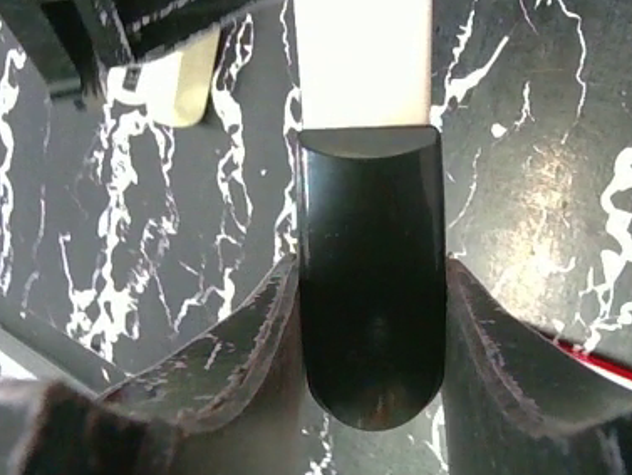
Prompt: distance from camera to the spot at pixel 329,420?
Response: approx. 0.335 m

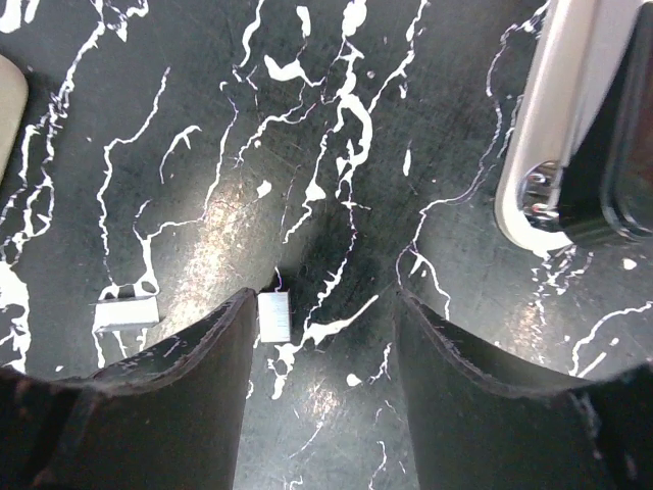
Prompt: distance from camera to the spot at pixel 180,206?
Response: approx. 0.167 m

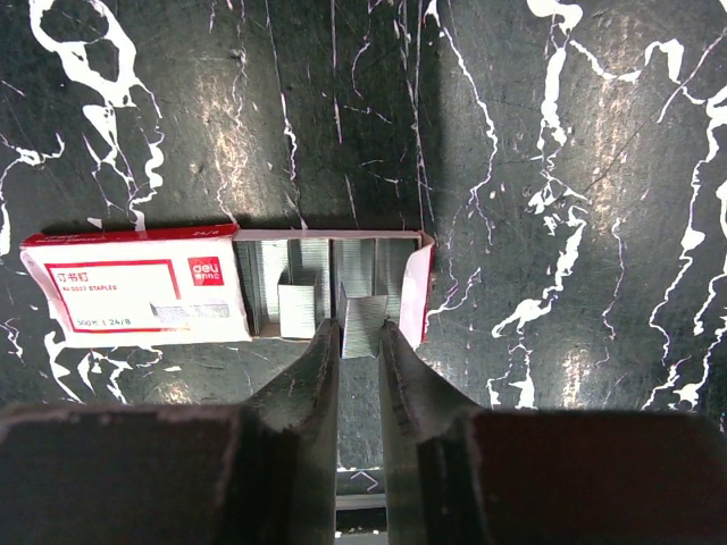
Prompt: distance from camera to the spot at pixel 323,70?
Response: approx. 0.123 m

